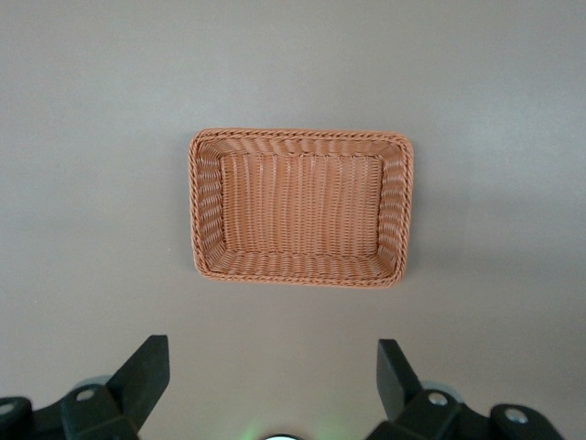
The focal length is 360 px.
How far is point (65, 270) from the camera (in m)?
0.67
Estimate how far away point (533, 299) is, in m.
0.62
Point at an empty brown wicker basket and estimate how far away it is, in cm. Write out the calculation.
Pixel: (298, 135)
Opposite edges: (190, 203), (410, 211)
Span in the image = √((410 − 190)² + (211 − 203)²) = 220 px
True span ≈ 34.6 cm
Distance = focal length × true span / span in the image = 360 × 34.6 / 220 = 56.6 cm
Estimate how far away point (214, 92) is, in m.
0.59
